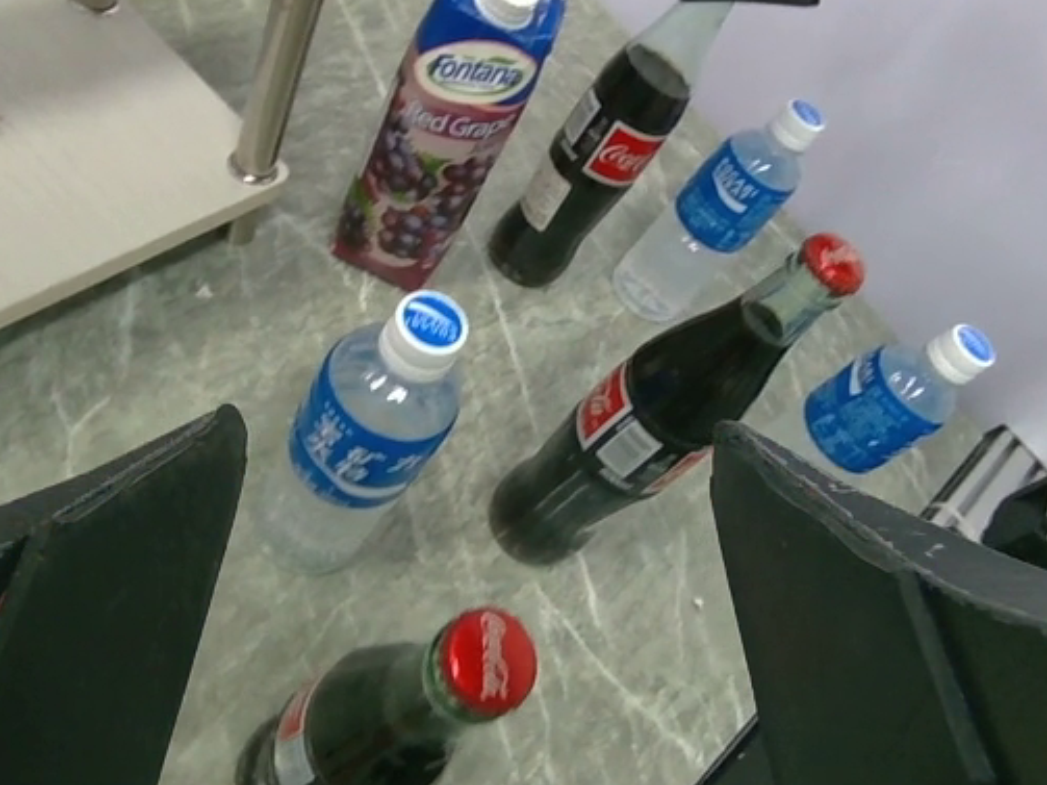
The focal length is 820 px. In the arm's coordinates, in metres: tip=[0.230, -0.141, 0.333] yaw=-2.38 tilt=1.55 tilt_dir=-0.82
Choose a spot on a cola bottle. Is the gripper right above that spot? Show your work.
Cola bottle: at (642, 427)
Spot straight below the gripper: (222, 757)
Error right in the image ~ 0.142 m
Error up in the image ~ 0.126 m
Image right, in the arm's axes = (cos(yaw), sin(yaw)) = (cos(-2.38), sin(-2.38)) = (-0.724, -0.690)
Image up, in the arm's axes = (-sin(yaw), cos(yaw)) = (0.690, -0.724)
Move = error right * image right + error up * image up = 0.142 * (-0.724, -0.690) + 0.126 * (0.690, -0.724) = (-0.016, -0.189) m
Goal = tip + move = (0.230, -0.141) + (-0.016, -0.189) = (0.214, -0.330) m
Distance to move = sqrt((-0.016)**2 + (-0.189)**2) = 0.190 m
Lined up (within 0.02 m)? 0.190 >= 0.02, so no
